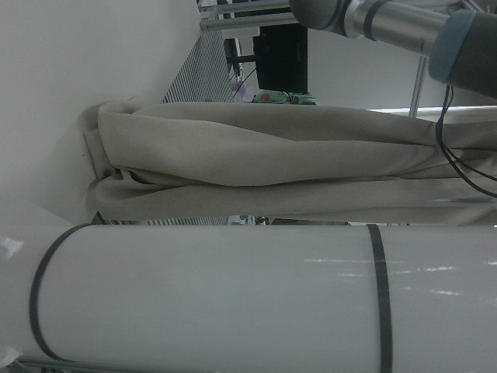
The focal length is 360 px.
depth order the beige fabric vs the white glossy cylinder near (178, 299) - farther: The beige fabric.
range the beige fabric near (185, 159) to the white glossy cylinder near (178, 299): 38.2 cm.
